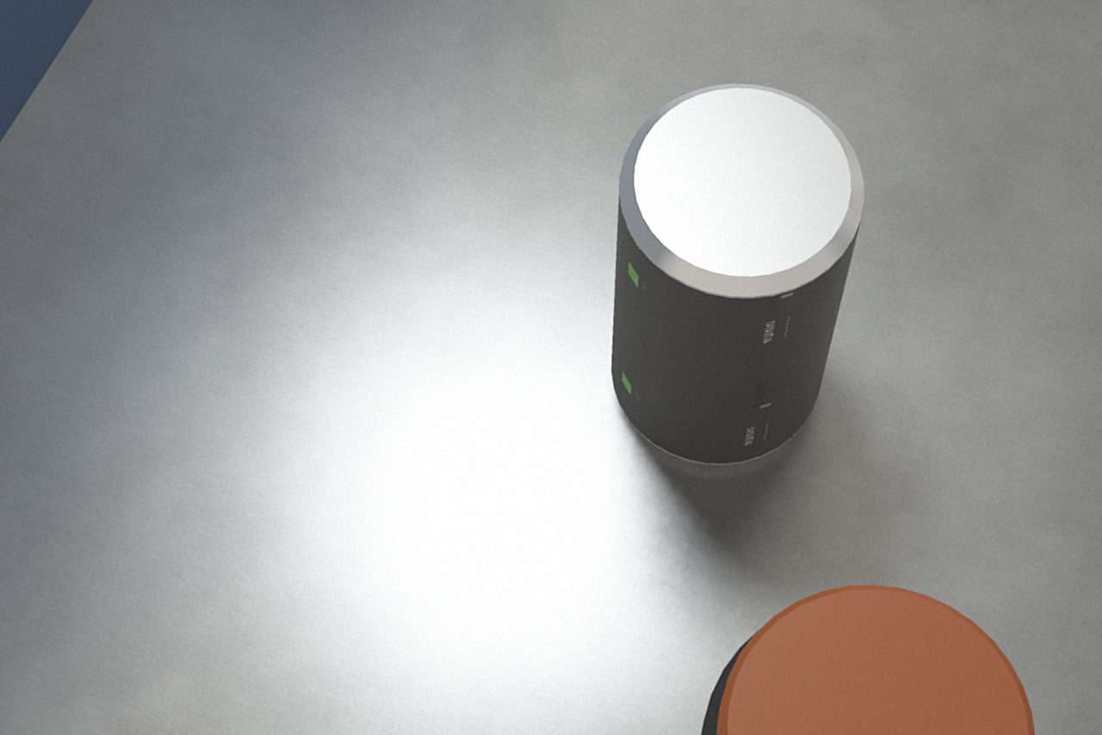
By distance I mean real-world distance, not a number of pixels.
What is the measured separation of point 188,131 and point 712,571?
23.0 centimetres

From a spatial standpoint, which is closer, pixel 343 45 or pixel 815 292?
pixel 815 292

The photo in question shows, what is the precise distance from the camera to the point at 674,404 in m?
0.68

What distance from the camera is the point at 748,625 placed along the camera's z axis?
2.267ft

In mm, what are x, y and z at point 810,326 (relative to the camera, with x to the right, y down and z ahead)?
(72, -11, 638)

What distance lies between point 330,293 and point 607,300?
0.09m

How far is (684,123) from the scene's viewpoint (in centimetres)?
62.4

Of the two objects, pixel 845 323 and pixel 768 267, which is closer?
pixel 768 267

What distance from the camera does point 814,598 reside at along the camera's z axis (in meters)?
0.58

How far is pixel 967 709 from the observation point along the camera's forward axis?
0.57 metres

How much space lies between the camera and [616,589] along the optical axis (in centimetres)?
69.6

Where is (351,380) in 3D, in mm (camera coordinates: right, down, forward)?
(-63, 4, 726)

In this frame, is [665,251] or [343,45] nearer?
[665,251]

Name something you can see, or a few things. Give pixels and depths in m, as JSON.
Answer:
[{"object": "can", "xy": [730, 269], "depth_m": 0.605}]

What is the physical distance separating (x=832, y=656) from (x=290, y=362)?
0.23m

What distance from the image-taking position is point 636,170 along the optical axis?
0.62m

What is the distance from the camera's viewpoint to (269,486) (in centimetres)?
71.1

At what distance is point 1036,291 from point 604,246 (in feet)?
0.46
